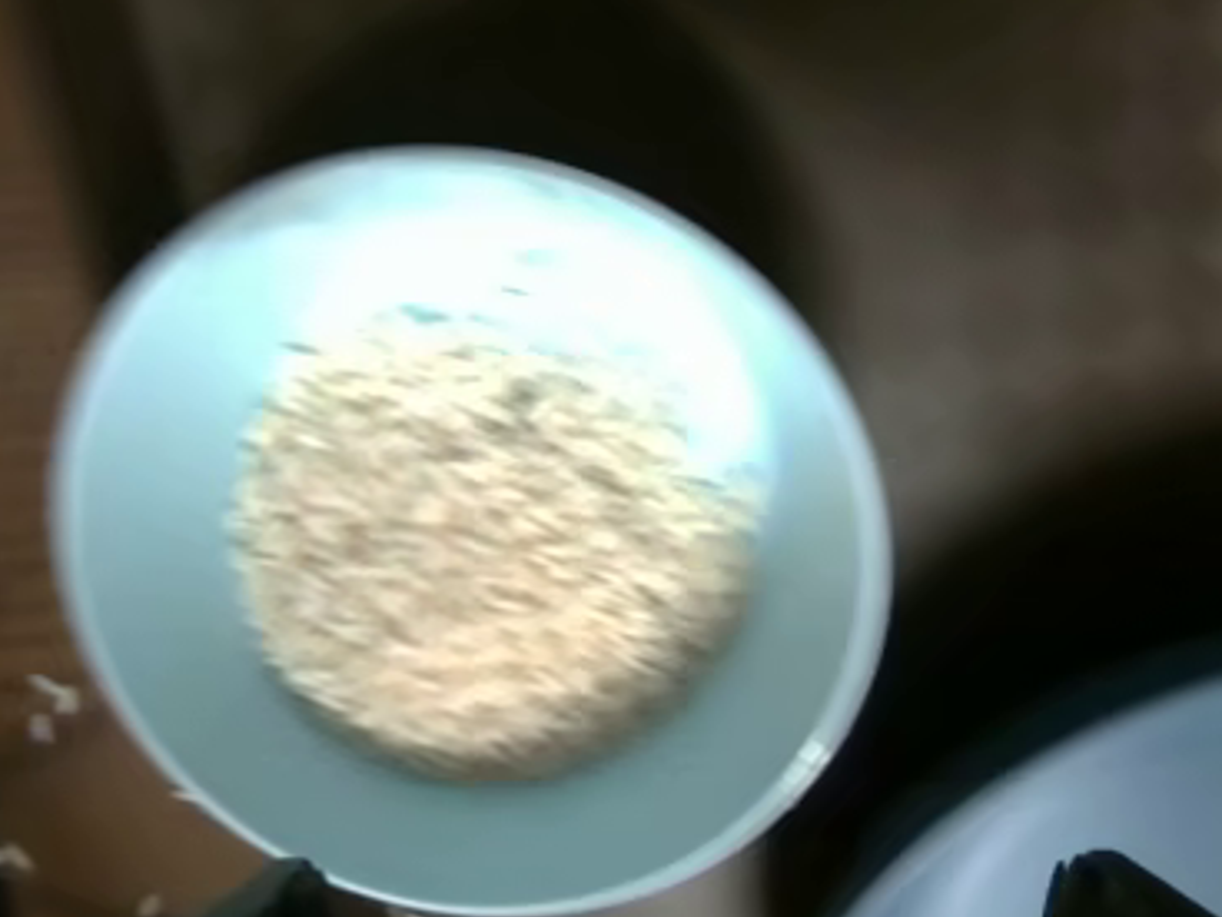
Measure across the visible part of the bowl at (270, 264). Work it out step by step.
Real size ≈ 11.9 cm
Edges: (88, 355), (855, 707)
Size in pixels = sqrt((855 - 88)^2 + (707 - 355)^2) = 844 px
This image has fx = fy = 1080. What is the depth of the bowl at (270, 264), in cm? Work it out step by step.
Distance from the camera = focal length * real size / size in pixels = 1080 * 11.9 / 844 = 15.2 cm
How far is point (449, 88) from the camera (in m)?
0.178
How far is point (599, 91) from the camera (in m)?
0.178
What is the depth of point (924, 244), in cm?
18.6
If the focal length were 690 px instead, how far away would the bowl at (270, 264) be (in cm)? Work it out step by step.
Distance from the camera = focal length * real size / size in pixels = 690 * 11.9 / 844 = 9.7 cm
